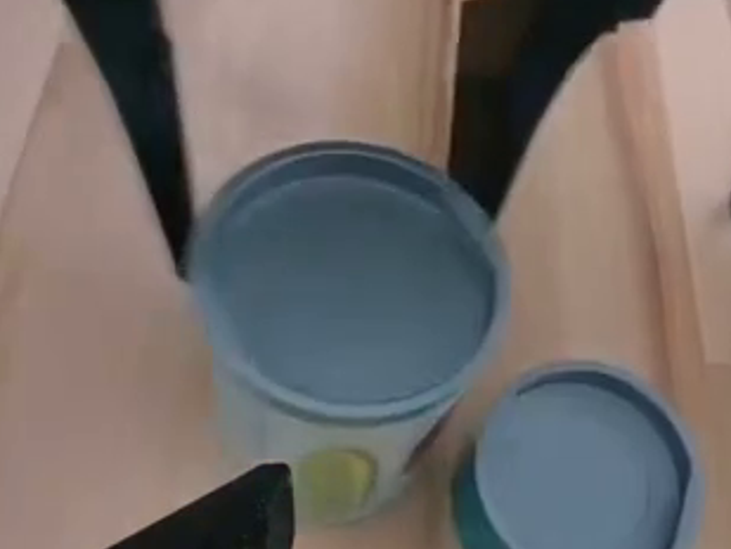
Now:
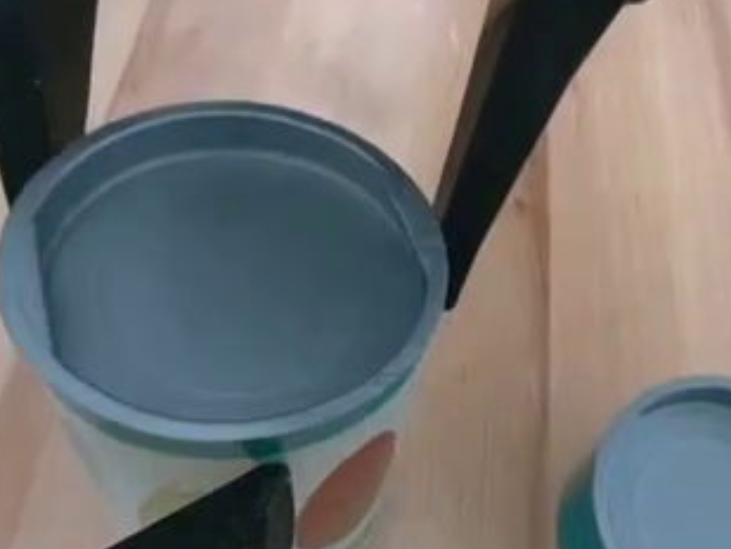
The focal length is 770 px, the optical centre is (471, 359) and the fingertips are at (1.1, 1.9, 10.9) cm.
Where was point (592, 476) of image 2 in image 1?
[475, 449]
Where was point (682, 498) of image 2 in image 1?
[554, 465]
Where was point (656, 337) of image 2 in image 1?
[537, 324]
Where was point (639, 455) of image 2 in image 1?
[517, 430]
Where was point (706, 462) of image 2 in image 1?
[577, 437]
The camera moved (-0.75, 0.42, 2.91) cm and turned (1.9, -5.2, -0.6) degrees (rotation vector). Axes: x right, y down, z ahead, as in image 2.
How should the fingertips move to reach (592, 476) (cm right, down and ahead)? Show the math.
In image 1: (475, 449)
Lens distortion: small
With the camera's turn undone = (475, 449) rotated by (-1.9, 5.2, 0.6) degrees = (544, 476)
Shift in x = 544 - 592 = -48 px
Pixels from centre = 544 - 471 = 73 px
Depth = (focal length * move right - pixels from centre * move ahead) / shift = (770 * (-0.75) - 73 * 2.91) / (-48) = (-577.5 - 212.43) / (-48) = -789.93 / (-48) = 16.5 cm
Right of the camera = (x - centre x) * depth / focal length = (592 - 471) * 16.5 / 770 = 2.6 cm
Down from the camera = (y - centre y) * depth / focal length = (476 - 359) * 16.5 / 770 = 2.5 cm
From the fingertips = (right, down, depth) - fingertips = (2.6, 2.5, 16.5) - (1.1, 1.9, 10.9) = (1.5, 0.6, 5.6) cm
Between the fingers? no
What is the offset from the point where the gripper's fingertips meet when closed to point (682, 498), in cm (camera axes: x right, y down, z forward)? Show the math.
In image 1: (554, 465)
Lens distortion: small
With the camera's turn undone = (554, 465) rotated by (-1.9, 5.2, 0.6) degrees = (625, 494)
Shift in x = 625 - 682 = -57 px
Pixels from centre = 625 - 471 = 154 px
Depth = (focal length * move right - pixels from centre * move ahead) / shift = (770 * (-0.75) - 154 * 2.91) / (-57) = (-577.5 - 448.14) / (-57) = -1025.64 / (-57) = 18.0 cm
Right of the camera = (x - centre x) * depth / focal length = (682 - 471) * 18.0 / 770 = 4.9 cm
Down from the camera = (y - centre y) * depth / focal length = (498 - 359) * 18.0 / 770 = 3.2 cm
From the fingertips = (right, down, depth) - fingertips = (4.9, 3.2, 18.0) - (1.1, 1.9, 10.9) = (3.8, 1.3, 7.1) cm
Between the fingers? no
